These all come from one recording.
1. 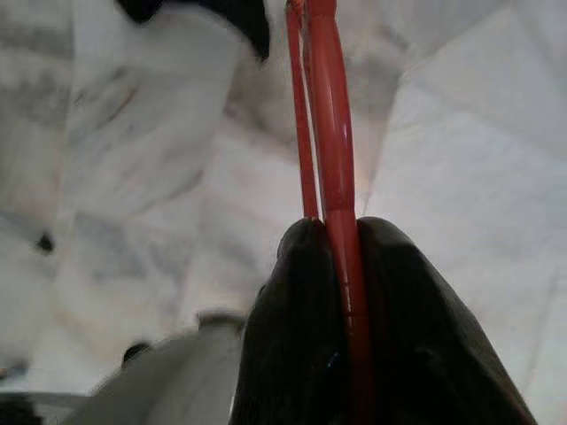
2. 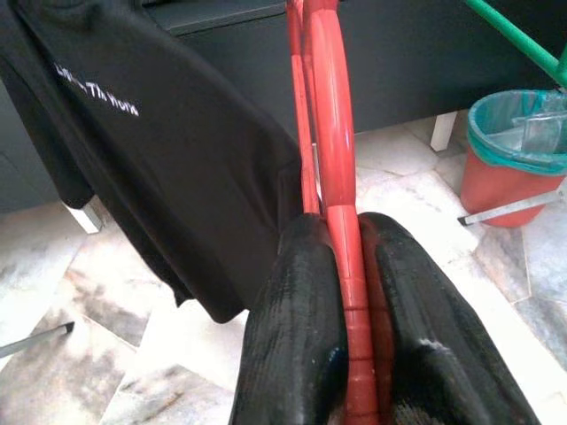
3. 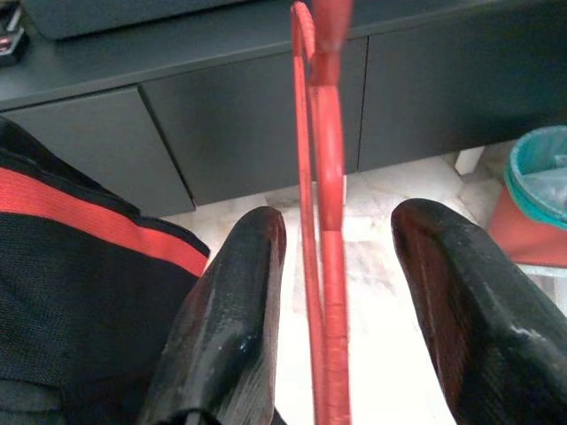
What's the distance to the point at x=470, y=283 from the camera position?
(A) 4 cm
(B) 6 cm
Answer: B
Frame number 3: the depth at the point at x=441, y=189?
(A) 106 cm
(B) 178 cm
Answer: A
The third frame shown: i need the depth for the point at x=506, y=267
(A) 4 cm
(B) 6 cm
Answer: B
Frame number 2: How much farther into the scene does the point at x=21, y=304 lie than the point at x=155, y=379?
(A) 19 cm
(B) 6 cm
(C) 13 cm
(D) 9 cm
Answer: A
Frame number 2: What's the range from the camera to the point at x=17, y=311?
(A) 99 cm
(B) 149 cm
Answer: A
